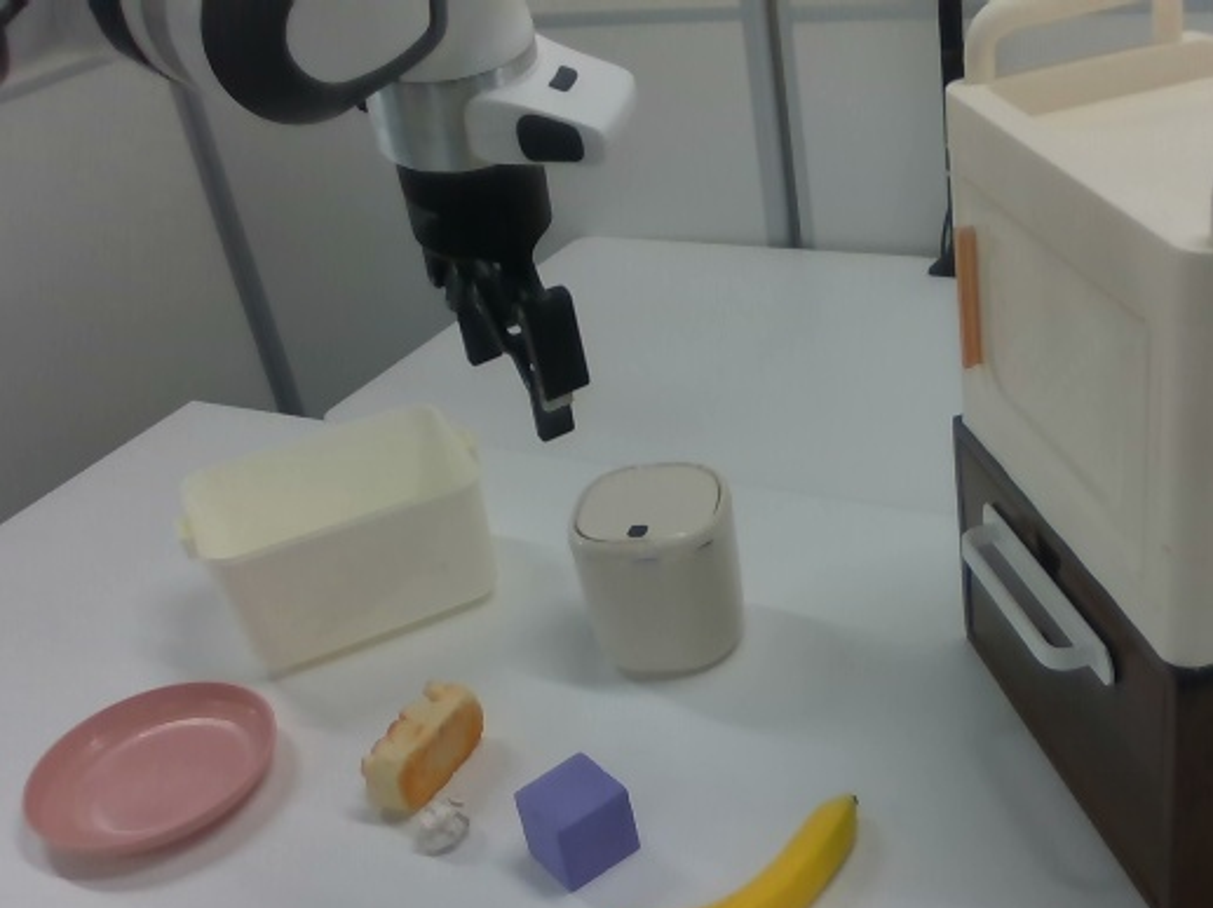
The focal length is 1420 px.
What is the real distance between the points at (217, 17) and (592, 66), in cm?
19.8
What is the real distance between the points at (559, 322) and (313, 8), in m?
0.211
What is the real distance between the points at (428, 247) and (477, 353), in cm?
12.7
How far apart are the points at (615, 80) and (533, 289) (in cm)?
11.4
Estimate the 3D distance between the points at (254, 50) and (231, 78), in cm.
1.8
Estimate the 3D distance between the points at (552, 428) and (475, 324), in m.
0.101
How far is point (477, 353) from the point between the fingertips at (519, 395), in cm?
4.5
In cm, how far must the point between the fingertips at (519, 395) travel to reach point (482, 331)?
4.9
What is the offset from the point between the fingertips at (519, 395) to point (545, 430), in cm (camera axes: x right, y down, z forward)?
2.1, 2.5, -3.8
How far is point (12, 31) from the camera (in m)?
0.613
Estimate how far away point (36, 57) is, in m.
0.630
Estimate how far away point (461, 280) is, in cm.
79.4
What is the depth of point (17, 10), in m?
0.612
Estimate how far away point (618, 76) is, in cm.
71.3
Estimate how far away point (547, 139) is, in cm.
69.0
